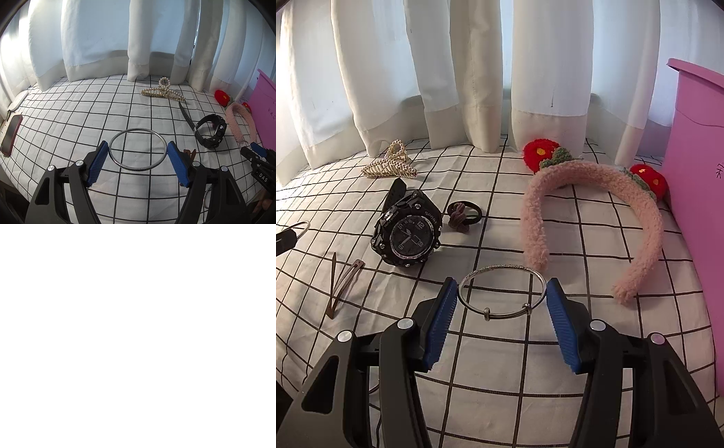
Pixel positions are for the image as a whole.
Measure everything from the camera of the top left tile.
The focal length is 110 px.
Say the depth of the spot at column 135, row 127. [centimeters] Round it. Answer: 20 cm
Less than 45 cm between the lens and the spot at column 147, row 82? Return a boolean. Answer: True
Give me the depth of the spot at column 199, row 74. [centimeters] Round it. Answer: 27 cm
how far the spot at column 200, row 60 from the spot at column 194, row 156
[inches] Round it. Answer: 10 in
